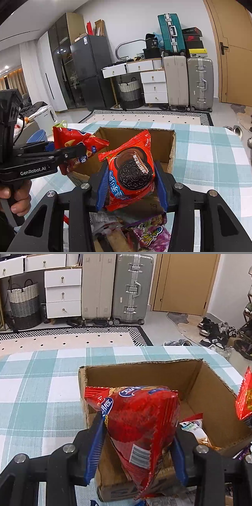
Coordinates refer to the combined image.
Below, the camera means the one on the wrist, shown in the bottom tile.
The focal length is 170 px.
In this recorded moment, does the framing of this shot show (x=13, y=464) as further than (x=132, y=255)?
No

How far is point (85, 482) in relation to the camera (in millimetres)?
64

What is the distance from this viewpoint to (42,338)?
1.662 m

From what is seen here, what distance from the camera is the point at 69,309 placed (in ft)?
6.054

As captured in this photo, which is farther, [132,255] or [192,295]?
[192,295]

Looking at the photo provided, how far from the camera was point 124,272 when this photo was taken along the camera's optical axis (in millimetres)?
1615

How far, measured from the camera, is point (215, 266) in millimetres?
2462

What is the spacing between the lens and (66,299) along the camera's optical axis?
1755 mm

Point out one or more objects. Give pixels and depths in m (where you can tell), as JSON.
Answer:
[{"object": "open cardboard box", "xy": [146, 376], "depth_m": 0.324}, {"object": "red chip bag", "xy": [140, 428], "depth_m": 0.087}, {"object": "white snack packet", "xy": [195, 428]}, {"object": "checked tablecloth", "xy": [25, 399], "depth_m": 0.384}]

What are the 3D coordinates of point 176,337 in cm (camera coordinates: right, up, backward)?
(64.2, 53.8, -203.7)

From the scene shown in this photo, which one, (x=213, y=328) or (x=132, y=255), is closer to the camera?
(x=132, y=255)

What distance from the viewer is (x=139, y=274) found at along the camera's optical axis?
65.05 inches

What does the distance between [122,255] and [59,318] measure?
1.185 metres

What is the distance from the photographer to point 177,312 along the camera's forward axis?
120.34 inches

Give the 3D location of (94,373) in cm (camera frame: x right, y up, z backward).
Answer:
(-5.6, 1.1, -29.8)

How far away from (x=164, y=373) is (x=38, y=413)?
304 mm

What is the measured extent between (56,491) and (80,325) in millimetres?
2061

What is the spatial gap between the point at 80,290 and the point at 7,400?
5.684 feet
